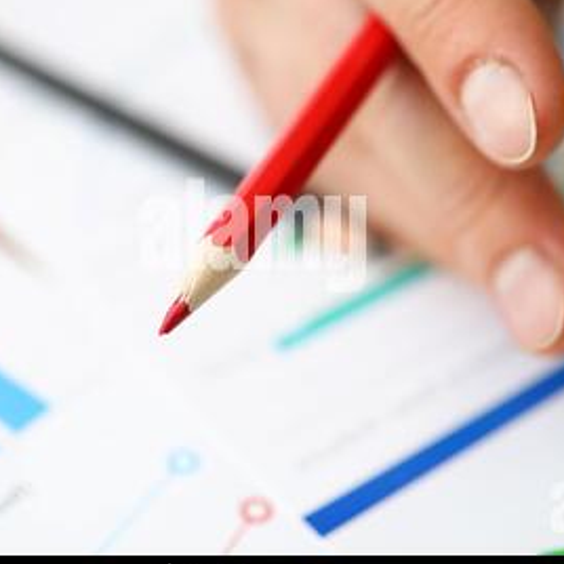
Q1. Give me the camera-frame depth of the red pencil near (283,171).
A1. 25.0 cm

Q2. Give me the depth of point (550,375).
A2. 27.6 cm

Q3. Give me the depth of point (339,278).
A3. 29.2 cm

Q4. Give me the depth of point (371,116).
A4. 29.0 cm

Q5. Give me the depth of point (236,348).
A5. 28.1 cm

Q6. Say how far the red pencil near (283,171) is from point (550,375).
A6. 5.7 cm

